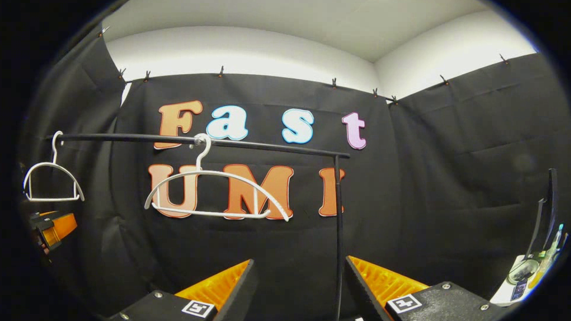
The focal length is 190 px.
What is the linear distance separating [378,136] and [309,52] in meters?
1.745

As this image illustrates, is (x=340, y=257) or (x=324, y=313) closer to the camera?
(x=340, y=257)

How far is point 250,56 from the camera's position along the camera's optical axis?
1.853 meters

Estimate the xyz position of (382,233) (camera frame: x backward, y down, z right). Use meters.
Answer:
(-1.095, 0.570, 0.670)

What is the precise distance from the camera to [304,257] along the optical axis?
0.943 metres

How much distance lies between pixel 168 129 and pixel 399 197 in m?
1.649

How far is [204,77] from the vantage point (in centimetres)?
110.3

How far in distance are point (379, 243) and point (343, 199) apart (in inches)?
18.72

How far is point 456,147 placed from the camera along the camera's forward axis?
0.864 m

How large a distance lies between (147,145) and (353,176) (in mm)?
1301

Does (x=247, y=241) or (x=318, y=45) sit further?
(x=318, y=45)

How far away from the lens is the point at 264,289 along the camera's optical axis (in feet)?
2.720

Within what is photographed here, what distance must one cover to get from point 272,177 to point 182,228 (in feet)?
1.979

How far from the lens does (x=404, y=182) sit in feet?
4.015

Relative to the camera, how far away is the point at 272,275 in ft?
2.855

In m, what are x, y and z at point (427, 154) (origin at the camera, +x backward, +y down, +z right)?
(-1.081, -0.068, 1.019)

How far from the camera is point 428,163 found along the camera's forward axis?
1.070 meters

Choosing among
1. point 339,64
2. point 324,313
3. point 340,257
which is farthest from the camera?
point 339,64

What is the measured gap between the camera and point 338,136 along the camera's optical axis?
47.62 inches

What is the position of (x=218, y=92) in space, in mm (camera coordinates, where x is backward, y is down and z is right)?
(-1102, -508, -439)

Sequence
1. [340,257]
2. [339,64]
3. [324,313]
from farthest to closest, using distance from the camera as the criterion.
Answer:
[339,64]
[324,313]
[340,257]

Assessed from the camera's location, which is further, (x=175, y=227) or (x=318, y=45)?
(x=318, y=45)

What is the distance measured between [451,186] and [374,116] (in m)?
0.849
